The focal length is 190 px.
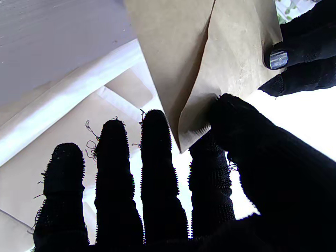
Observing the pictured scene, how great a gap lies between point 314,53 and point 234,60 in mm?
75

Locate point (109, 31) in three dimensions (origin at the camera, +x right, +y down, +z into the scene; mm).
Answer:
(-130, -210, 418)

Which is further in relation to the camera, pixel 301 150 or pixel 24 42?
pixel 24 42

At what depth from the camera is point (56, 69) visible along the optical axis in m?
0.421

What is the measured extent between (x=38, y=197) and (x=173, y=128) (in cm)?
54.2

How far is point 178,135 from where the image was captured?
104 mm

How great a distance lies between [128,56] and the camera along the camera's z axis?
568mm

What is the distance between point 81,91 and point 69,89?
0.030 metres

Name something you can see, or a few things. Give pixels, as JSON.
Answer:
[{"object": "envelope", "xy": [207, 59]}]

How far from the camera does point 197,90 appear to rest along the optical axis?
0.115 metres

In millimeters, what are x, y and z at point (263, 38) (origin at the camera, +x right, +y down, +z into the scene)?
(82, -75, 167)

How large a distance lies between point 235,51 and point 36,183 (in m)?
0.561

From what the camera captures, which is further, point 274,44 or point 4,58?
point 4,58

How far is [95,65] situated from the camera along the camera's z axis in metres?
0.534

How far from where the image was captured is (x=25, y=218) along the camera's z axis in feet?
1.548

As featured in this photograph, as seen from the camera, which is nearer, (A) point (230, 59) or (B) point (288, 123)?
(A) point (230, 59)

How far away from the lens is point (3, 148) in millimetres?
471

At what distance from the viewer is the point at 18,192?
477mm
